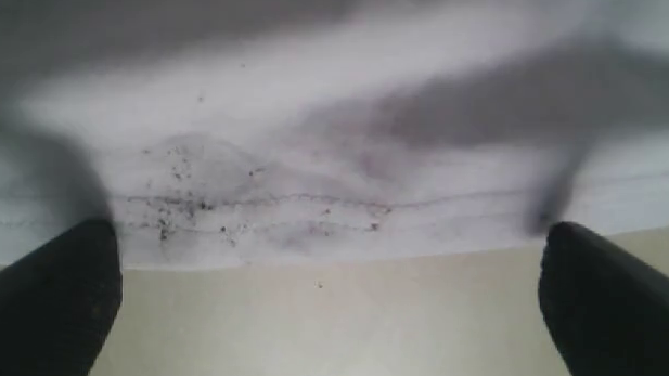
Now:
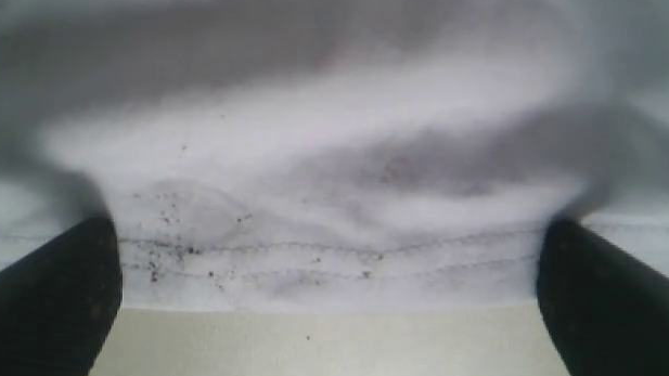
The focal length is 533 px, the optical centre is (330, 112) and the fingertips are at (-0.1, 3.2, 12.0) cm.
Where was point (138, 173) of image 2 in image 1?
[147, 129]
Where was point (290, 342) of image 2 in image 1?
[302, 288]
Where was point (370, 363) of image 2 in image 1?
[381, 302]
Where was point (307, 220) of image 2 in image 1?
[317, 172]
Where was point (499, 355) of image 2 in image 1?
[501, 290]
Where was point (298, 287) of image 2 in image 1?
[308, 238]
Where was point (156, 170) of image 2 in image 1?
[168, 125]
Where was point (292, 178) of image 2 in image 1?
[303, 130]
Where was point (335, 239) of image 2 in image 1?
[345, 191]
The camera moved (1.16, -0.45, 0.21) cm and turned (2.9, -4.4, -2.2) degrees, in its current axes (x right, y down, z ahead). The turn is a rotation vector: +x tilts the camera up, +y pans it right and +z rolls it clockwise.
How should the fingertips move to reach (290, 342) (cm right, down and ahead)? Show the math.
In image 1: (302, 288)
Lens distortion: small
With the camera's turn undone = (302, 288) rotated by (-2.9, 4.4, 2.2) degrees = (335, 318)
Shift in x = 335 - 290 = 45 px
Pixels from centre = 335 - 330 = 5 px
Depth = (focal length * move right - pixels from centre * move ahead) / shift = (533 * 1.16 - 5 * 0.21) / 45 = (618.28 - 1.05) / 45 = 617.23 / 45 = 13.7 cm
Right of the camera = (x - centre x) * depth / focal length = (290 - 330) * 13.7 / 533 = -1.0 cm
Down from the camera = (y - centre y) * depth / focal length = (342 - 112) * 13.7 / 533 = 5.9 cm
From the fingertips = (right, down, depth) - fingertips = (-1.0, 5.9, 13.7) - (-0.1, 3.2, 12.0) = (-0.9, 2.7, 1.7) cm
Is that point where the fingertips would close? no
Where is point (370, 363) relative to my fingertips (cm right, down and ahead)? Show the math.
In image 1: (381, 302)
Lens distortion: small
With the camera's turn undone = (381, 302) rotated by (-2.9, 4.4, 2.2) degrees = (416, 338)
Shift in x = 416 - 370 = 46 px
Pixels from centre = 416 - 330 = 86 px
Depth = (focal length * move right - pixels from centre * move ahead) / shift = (533 * 1.16 - 86 * 0.21) / 46 = (618.28 - 18.06) / 46 = 600.22 / 46 = 13.0 cm
Right of the camera = (x - centre x) * depth / focal length = (370 - 330) * 13.0 / 533 = 1.0 cm
Down from the camera = (y - centre y) * depth / focal length = (363 - 112) * 13.0 / 533 = 6.1 cm
From the fingertips = (right, down, depth) - fingertips = (1.0, 6.1, 13.0) - (-0.1, 3.2, 12.0) = (1.1, 2.9, 1.0) cm
Is that point where the fingertips would close? no
